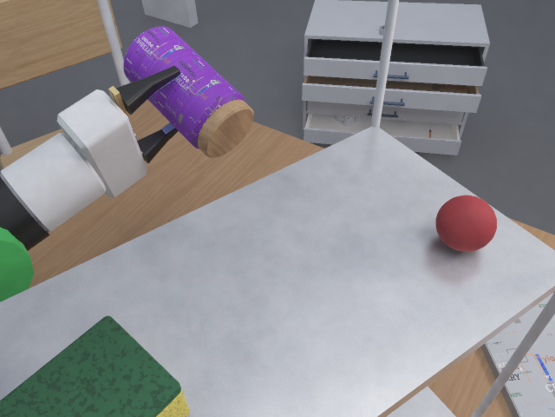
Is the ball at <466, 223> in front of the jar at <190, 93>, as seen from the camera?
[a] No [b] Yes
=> [b] Yes
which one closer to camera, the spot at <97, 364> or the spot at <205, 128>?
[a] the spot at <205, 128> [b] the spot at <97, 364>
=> [b] the spot at <97, 364>
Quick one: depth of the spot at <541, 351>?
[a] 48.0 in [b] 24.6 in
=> [b] 24.6 in
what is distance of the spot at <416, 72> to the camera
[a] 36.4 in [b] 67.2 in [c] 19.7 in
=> [b] 67.2 in
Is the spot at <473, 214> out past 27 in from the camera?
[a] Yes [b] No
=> [b] No
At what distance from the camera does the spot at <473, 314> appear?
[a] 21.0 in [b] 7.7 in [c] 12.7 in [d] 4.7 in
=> [c] 12.7 in
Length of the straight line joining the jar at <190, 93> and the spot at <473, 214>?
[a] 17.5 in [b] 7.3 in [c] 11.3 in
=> [c] 11.3 in
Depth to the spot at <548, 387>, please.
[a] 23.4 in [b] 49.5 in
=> [a] 23.4 in
